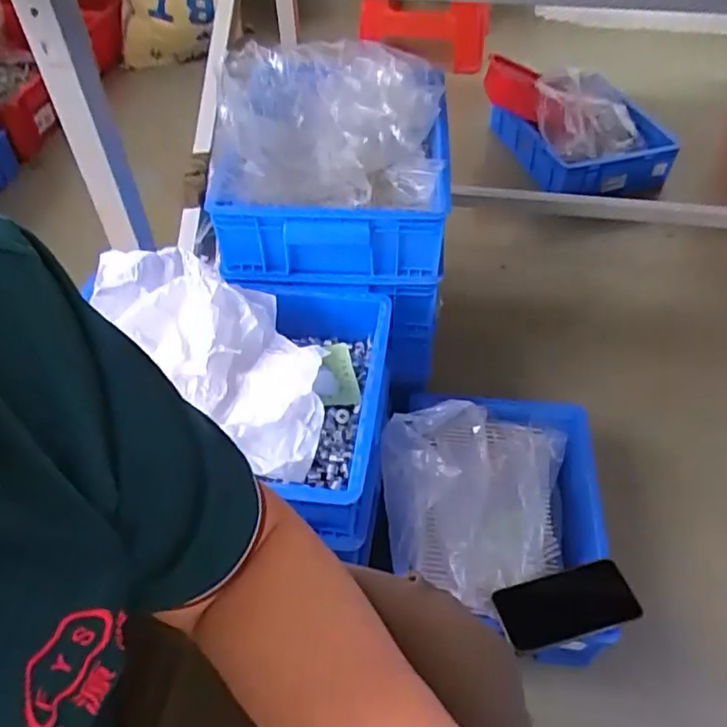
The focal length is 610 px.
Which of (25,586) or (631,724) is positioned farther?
(631,724)

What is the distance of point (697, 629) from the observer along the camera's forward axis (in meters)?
0.87

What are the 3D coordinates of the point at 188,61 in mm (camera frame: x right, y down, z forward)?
(-437, -753, 1535)

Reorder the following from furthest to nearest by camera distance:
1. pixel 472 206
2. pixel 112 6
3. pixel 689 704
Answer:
1. pixel 112 6
2. pixel 472 206
3. pixel 689 704

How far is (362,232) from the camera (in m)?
0.75

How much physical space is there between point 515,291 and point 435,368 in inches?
10.89

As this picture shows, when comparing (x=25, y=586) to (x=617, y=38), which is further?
(x=617, y=38)

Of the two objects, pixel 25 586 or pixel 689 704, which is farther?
pixel 689 704

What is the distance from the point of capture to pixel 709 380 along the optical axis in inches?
52.85

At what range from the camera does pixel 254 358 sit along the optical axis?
0.71 m

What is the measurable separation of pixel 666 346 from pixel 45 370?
4.443 feet

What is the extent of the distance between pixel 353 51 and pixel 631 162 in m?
0.81

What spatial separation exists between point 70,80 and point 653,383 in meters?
1.26

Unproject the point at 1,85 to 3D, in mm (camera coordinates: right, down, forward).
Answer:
(-795, -611, 1350)

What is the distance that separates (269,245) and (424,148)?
31.0cm

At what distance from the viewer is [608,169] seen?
1.41 m

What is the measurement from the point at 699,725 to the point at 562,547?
0.32 metres

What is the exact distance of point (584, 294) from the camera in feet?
4.28

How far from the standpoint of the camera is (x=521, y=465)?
81.6 cm

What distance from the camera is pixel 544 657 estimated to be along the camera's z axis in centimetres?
75.9

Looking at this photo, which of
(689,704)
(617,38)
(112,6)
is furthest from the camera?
(617,38)

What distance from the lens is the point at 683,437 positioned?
1399 mm

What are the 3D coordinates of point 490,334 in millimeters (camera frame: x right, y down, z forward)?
(289, -65, 1403)
